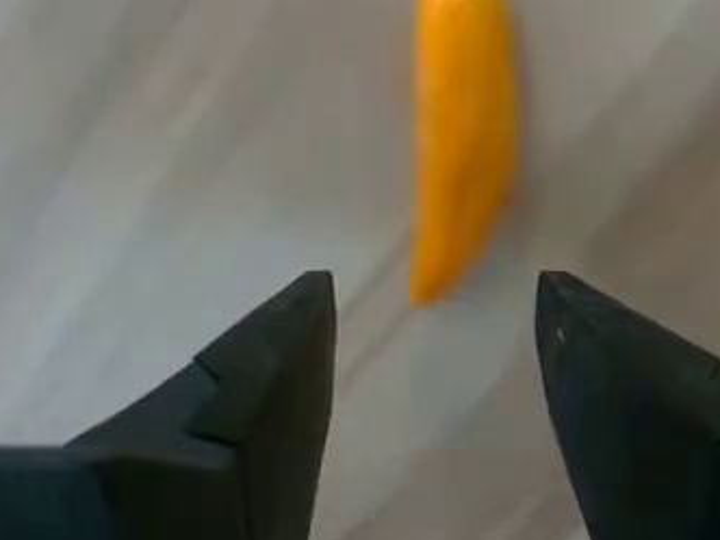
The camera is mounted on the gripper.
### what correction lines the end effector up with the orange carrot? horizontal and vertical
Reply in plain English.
The sideways and vertical offset from the gripper's axis to the orange carrot is 0.003 meters to the right and 0.028 meters up.

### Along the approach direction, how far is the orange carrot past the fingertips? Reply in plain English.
The approach depth from the fingertips to the orange carrot is about 0.009 meters.

